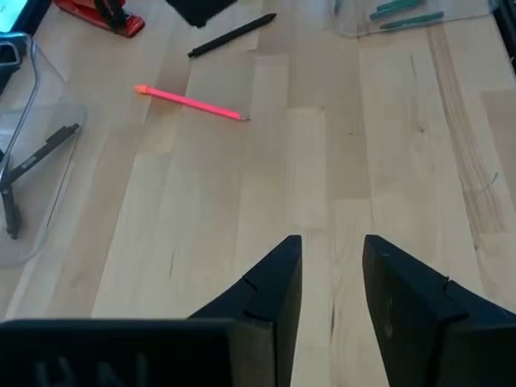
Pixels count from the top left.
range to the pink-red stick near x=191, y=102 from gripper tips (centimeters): 41
